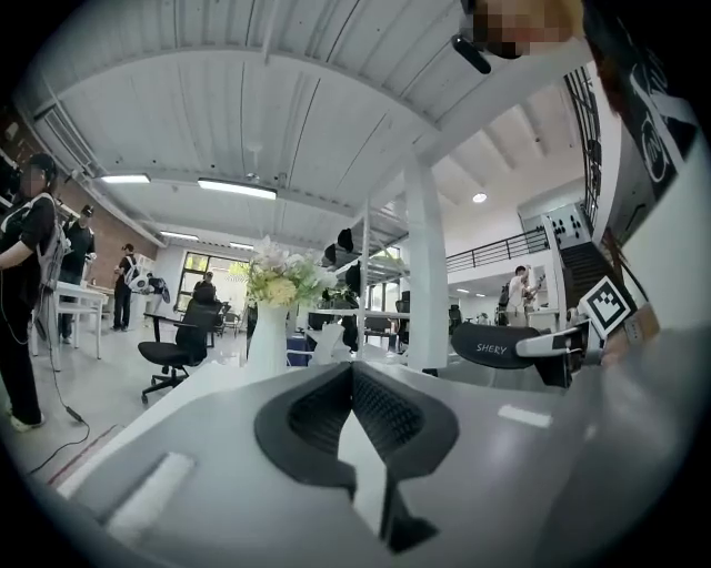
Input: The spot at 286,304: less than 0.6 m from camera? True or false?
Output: True.
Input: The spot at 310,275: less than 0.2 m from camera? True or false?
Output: False.
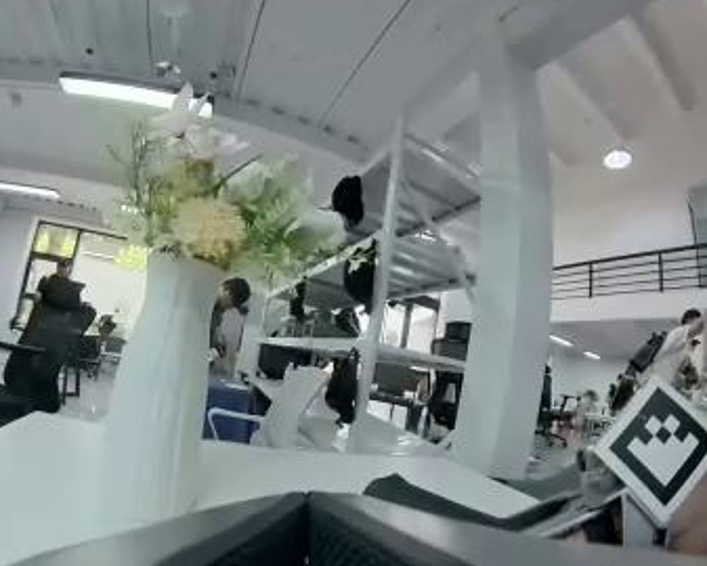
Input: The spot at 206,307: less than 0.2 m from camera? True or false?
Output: False.
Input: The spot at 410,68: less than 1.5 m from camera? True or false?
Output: False.
